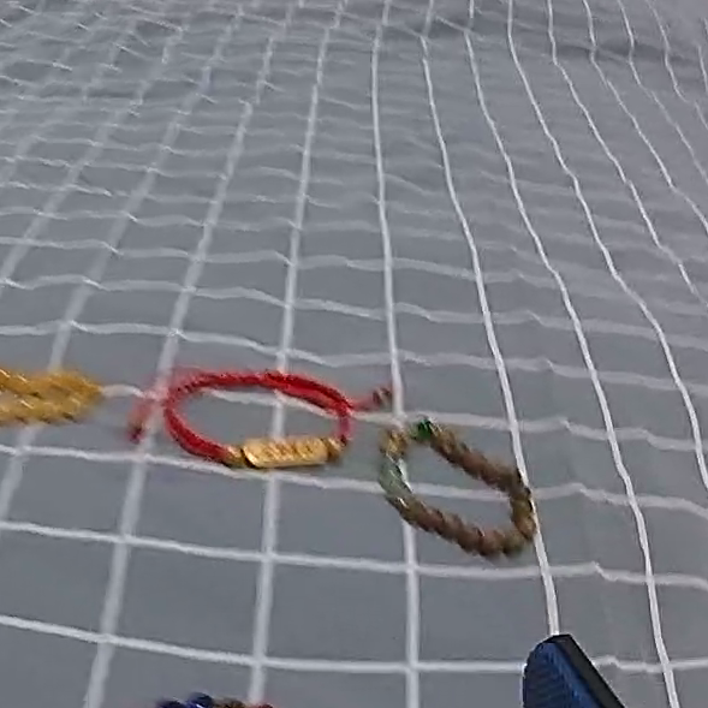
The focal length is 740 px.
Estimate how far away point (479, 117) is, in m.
0.550
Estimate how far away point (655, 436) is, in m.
0.292
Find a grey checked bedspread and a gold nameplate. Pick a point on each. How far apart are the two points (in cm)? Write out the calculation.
Grey checked bedspread: pixel (617, 224), depth ≈ 43.5 cm
Gold nameplate: pixel (262, 451), depth ≈ 27.5 cm
Offset across the image ≈ 28.4 cm
Depth offset = 43.5 - 27.5 = 16.0 cm
Total distance = √(offset across the image² + depth offset²) = √(28.4² + 16.0²) = 32.6 cm
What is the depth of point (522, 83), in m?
0.612
